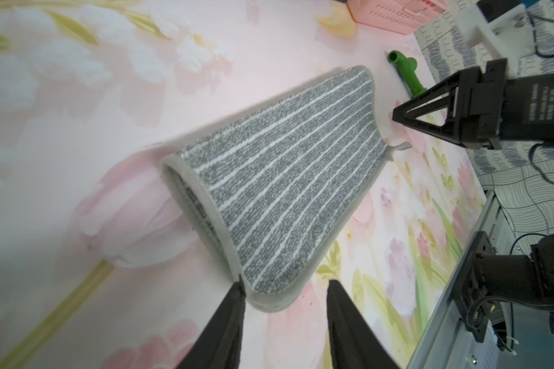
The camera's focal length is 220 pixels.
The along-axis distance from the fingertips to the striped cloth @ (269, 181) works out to 86 millimetres.
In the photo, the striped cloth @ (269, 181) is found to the left of the gripper.
